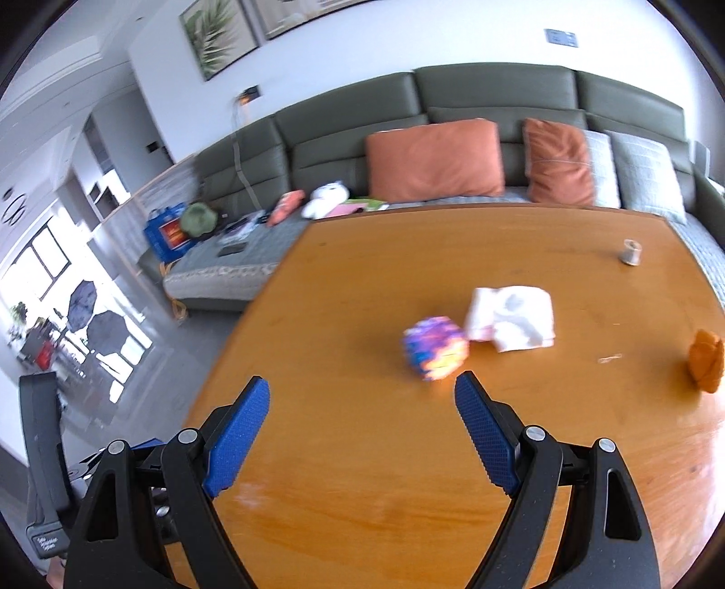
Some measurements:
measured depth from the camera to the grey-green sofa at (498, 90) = 81.2 cm.
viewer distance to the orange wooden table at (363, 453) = 20.7 cm.
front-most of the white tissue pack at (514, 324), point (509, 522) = Point (509, 522).
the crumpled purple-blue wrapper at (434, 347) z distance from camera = 21.9 cm.
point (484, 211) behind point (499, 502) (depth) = 25.6 cm.
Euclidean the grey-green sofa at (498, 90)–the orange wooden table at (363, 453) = 132.8 cm.
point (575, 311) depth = 23.4 cm.
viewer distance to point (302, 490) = 19.3 cm.
